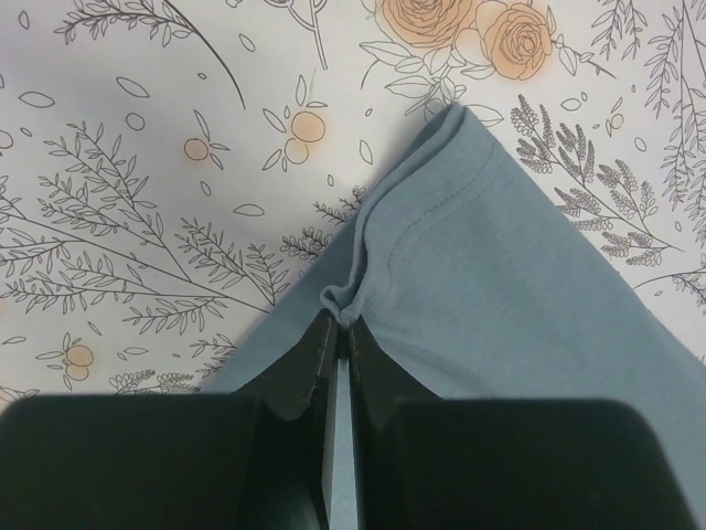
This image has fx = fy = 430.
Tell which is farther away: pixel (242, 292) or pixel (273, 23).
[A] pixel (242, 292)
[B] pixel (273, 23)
[A]
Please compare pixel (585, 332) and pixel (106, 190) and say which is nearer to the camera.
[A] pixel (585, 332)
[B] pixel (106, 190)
[B]
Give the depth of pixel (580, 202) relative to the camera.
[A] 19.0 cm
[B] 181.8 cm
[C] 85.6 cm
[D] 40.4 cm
[A]
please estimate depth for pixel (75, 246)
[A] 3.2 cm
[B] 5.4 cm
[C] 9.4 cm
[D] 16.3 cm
[D]
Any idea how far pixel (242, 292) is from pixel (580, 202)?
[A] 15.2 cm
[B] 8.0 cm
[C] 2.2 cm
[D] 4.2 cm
[A]
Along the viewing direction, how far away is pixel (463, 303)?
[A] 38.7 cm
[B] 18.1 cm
[B]
